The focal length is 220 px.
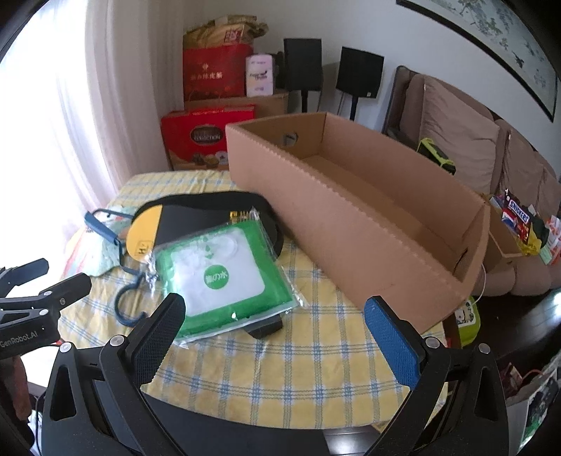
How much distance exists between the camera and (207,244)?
0.246 m

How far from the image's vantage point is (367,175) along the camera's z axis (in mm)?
399

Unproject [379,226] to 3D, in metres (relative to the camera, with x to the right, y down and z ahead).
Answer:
(0.084, -0.006, 0.160)

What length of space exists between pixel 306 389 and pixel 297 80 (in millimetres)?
874

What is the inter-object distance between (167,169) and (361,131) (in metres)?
0.574

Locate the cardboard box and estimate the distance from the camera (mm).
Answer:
(354,225), 184 mm

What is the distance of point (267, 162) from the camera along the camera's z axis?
10.30 inches

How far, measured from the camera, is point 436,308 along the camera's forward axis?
0.132 meters

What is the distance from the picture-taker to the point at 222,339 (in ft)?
0.647

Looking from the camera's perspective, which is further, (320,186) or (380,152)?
(380,152)

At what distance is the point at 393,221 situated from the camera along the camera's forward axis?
328mm

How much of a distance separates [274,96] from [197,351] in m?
0.740

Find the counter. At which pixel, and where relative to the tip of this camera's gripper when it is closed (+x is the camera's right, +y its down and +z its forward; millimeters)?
[316,368], offset (39, 95, 49)

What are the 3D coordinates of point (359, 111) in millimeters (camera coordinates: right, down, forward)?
(439, -633, 928)

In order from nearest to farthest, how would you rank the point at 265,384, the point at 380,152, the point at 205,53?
the point at 265,384, the point at 380,152, the point at 205,53

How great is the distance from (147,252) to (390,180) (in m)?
0.420

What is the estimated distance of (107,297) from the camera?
0.215 metres

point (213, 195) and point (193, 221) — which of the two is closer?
point (193, 221)

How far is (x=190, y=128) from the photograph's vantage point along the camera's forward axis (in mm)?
614
